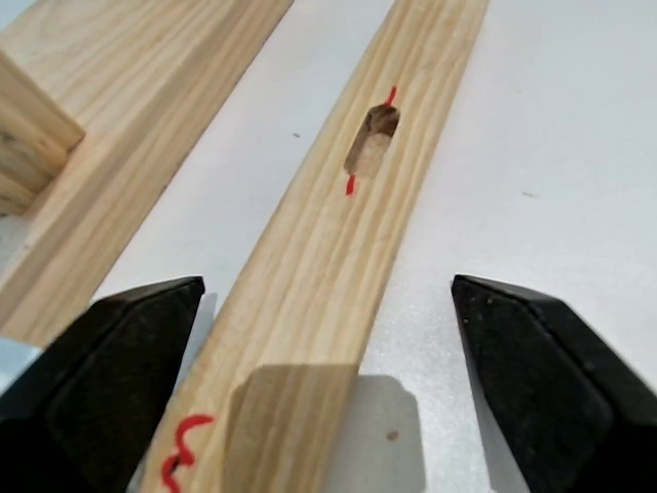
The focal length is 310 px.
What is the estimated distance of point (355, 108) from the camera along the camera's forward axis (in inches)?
4.34

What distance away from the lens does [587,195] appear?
10.0 cm

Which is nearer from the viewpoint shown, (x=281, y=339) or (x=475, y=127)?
(x=281, y=339)

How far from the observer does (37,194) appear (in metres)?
0.105

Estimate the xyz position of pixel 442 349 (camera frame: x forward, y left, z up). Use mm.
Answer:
(88, -32, -24)

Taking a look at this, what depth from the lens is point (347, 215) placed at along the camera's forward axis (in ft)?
0.304

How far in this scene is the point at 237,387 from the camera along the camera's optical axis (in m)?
0.075

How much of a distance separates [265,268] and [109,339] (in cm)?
4.0

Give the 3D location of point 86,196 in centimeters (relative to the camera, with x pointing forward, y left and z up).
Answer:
(10.6, 8.2, 2.4)

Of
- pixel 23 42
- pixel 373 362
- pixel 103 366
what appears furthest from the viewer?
pixel 23 42

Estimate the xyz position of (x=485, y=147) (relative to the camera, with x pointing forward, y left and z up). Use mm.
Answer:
(115, -58, 44)

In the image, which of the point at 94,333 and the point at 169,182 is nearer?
the point at 94,333

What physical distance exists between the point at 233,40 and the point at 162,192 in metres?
0.081

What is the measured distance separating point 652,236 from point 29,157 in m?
0.194

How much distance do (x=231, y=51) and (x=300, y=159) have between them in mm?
70

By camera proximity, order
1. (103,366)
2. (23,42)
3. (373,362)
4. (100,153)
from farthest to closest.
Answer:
(23,42)
(100,153)
(373,362)
(103,366)

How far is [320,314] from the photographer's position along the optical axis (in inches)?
3.19

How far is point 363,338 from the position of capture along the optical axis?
3.06 inches

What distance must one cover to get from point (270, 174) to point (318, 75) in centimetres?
5.8

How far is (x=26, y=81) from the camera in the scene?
92 mm

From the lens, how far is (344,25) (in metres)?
0.156
